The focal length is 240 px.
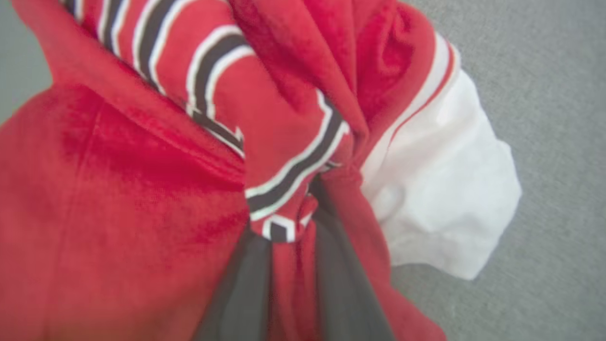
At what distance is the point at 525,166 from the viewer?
10.9cm

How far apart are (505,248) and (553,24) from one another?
0.406 ft

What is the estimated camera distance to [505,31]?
0.11 metres

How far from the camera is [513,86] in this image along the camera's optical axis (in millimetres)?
111

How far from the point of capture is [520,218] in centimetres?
10.8

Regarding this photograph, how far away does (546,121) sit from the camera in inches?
4.35

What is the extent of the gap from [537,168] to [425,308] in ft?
0.28

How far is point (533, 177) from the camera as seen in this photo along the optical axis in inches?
4.28

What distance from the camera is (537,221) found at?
108 mm

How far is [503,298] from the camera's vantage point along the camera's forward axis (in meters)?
0.11

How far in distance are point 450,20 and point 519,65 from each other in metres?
0.04

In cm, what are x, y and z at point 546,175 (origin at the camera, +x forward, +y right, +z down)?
(10.9, 11.9, 0.2)

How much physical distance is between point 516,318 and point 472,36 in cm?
13.9

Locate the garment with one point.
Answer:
[140, 189]

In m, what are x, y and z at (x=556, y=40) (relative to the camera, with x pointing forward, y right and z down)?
(0.114, 0.137, -0.070)
